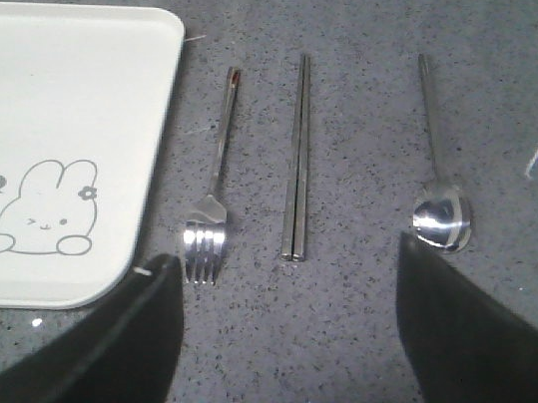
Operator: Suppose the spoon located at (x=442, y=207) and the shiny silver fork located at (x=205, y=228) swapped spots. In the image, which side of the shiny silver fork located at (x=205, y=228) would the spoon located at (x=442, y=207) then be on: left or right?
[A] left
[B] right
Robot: A
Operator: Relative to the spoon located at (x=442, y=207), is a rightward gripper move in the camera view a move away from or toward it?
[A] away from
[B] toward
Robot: B
